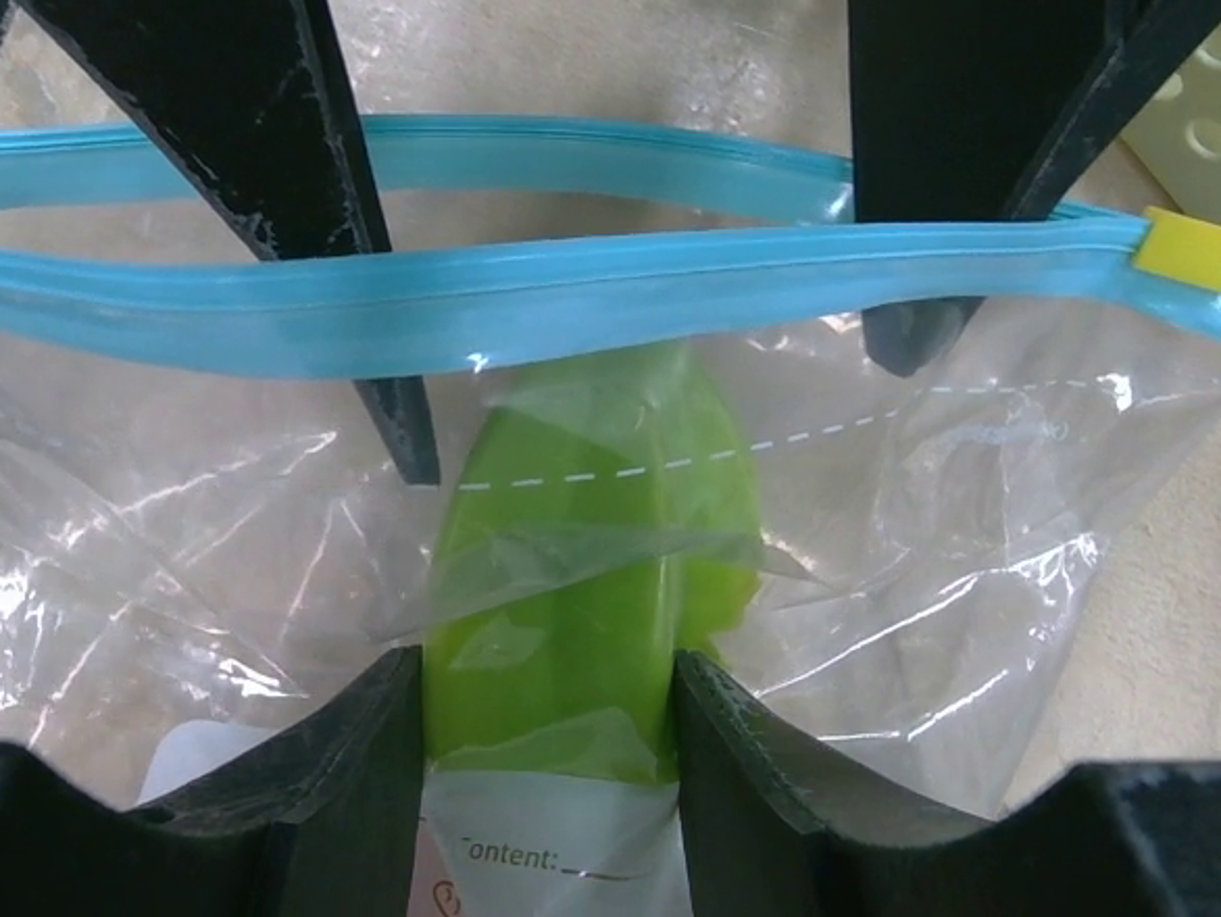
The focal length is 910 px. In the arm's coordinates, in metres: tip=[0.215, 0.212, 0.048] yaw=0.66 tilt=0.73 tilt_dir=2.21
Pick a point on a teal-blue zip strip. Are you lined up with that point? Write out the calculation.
Teal-blue zip strip: at (442, 311)
Going straight down, the gripper lands at: (551, 651)
Error right in the image ≈ -0.012 m
Error up in the image ≈ 0.048 m
Image right, in the arm's axes = (cos(yaw), sin(yaw)) = (cos(0.66), sin(0.66)) = (0.790, 0.613)
Image up, in the arm's axes = (-sin(yaw), cos(yaw)) = (-0.613, 0.790)
Move = error right · image right + error up · image up = -0.012 · (0.790, 0.613) + 0.048 · (-0.613, 0.790) = (-0.039, 0.031) m
New position = tip + move = (0.215, 0.212) + (-0.039, 0.031) = (0.176, 0.243) m
Distance to move = √((-0.039)² + 0.031²) = 0.050 m
Lined up (within 0.02 m)? 0.050 ≥ 0.02, so no
